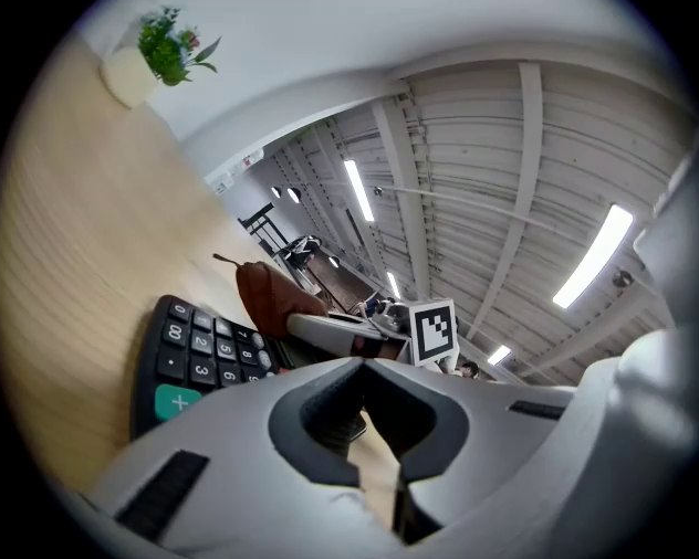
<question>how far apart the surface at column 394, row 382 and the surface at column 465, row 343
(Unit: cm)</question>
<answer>It comes to 508.7 cm.</answer>
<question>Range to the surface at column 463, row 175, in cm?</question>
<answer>Its depth is about 159.4 cm.</answer>
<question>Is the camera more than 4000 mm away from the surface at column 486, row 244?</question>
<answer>no</answer>
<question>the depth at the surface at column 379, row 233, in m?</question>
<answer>About 4.326 m from the camera.</answer>
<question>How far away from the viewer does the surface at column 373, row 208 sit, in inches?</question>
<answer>Around 146.4 in.</answer>
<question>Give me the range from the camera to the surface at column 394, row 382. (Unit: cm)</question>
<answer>The surface at column 394, row 382 sits about 7.5 cm away.</answer>
